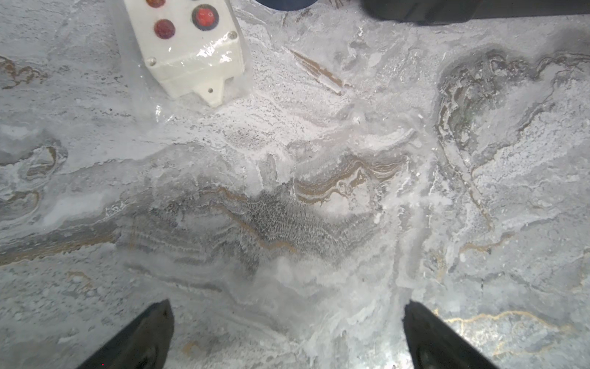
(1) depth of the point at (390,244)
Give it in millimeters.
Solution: about 170mm
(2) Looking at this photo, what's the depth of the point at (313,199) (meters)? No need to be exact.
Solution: about 0.17m
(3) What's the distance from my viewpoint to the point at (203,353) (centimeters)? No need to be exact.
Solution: about 14cm
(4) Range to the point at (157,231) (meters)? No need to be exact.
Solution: about 0.15m
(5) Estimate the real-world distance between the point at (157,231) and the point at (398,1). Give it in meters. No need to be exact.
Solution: about 0.22m
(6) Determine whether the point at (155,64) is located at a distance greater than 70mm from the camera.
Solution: yes
